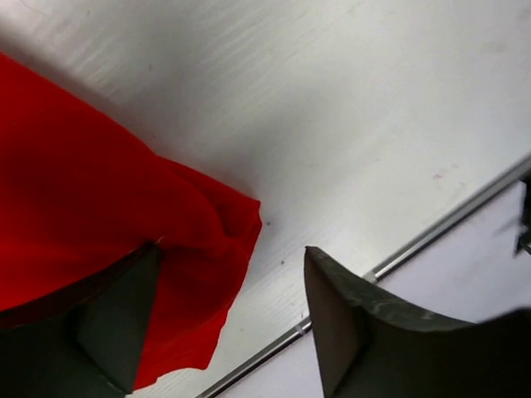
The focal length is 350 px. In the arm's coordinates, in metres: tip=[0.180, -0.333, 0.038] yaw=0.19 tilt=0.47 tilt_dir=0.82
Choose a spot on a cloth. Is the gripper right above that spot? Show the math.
Cloth: at (68, 193)
Where the gripper would land: (226, 247)
Offset right in the image ≈ -0.055 m
Offset up in the image ≈ 0.036 m
Image right, in the arm's axes = (cos(yaw), sin(yaw)) = (cos(0.19), sin(0.19)) = (0.982, 0.189)
Image up, in the arm's axes = (-sin(yaw), cos(yaw)) = (-0.189, 0.982)
Move = offset right * image right + offset up * image up = -0.055 * (0.982, 0.189) + 0.036 * (-0.189, 0.982) = (-0.061, 0.025) m
Goal = tip + move = (0.180, -0.333) + (-0.061, 0.025) = (0.119, -0.308) m
Distance to move = sqrt((-0.061)^2 + 0.025^2) = 0.066 m
Lined up (within 0.02 m)? 0.066 >= 0.02, so no
